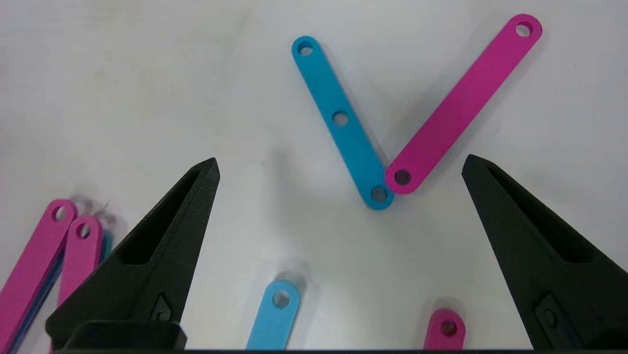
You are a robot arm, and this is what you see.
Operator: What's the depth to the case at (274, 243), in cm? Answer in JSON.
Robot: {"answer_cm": null}
